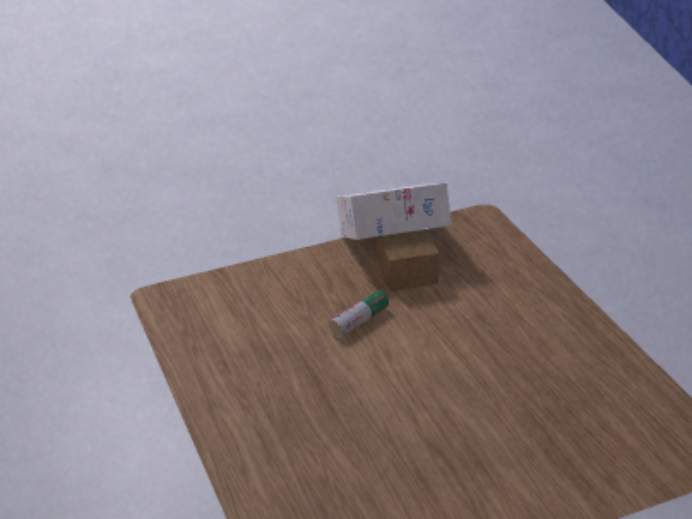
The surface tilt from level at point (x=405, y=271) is 90°.
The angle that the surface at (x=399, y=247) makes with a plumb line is 90°.
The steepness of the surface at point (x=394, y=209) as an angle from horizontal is 60°.
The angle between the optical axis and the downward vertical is 57°.
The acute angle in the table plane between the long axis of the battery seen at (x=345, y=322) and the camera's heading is 45°.
